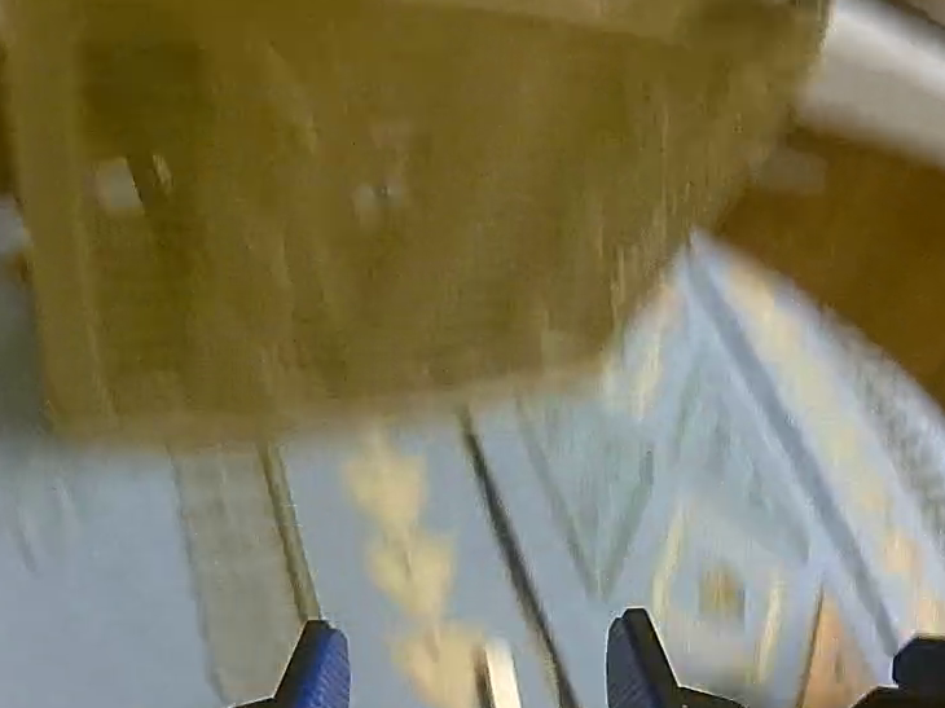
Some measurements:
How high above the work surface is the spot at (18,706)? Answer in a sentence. Its height is 0mm.
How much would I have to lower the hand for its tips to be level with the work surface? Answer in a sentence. The tips are 73mm up.
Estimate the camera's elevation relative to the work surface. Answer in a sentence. The camera is at 194mm.
